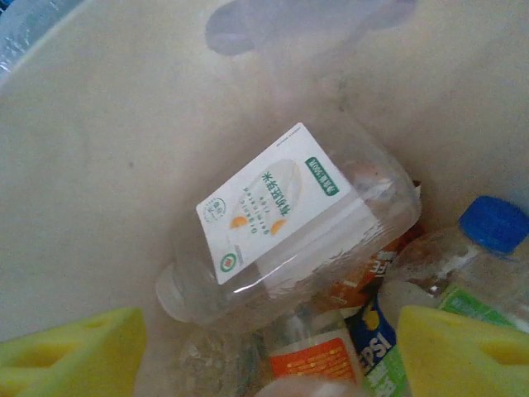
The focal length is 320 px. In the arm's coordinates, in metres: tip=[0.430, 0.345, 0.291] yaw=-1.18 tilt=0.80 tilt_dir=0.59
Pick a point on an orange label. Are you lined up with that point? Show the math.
Orange label: pixel (327, 360)
Going straight down, the gripper lands at: (310, 313)
Error right in the picture ≈ 0.010 m
Error up in the picture ≈ -0.027 m
Picture right, in the arm's axes = (cos(yaw), sin(yaw)) = (cos(-1.18), sin(-1.18)) = (0.381, -0.925)
Picture up, in the arm's axes = (-sin(yaw), cos(yaw)) = (0.925, 0.381)
Move = error right · picture right + error up · picture up = 0.010 · (0.381, -0.925) + (-0.027) · (0.925, 0.381) = (-0.021, -0.020) m
New position = tip + move = (0.430, 0.345) + (-0.021, -0.020) = (0.409, 0.325) m
Length of the move = √((-0.021)² + (-0.020)²) = 0.029 m
Lined up (within 0.02 m)? 0.029 ≥ 0.02, so no
